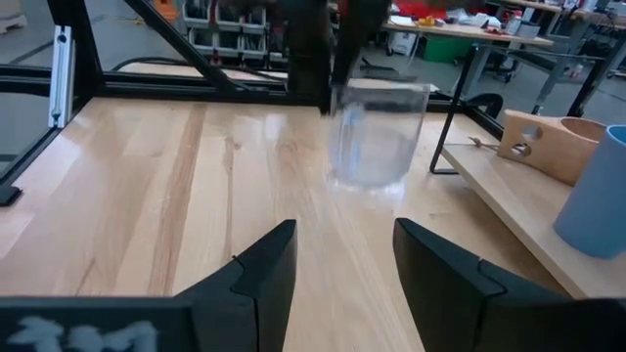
forward distance from the fingertips along the tool axis to the blue cup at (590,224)	15.7 centimeters
the blue cup side relative to gripper (left/right)	right
fingertips → the wooden board at (524,196)	35.0 centimeters
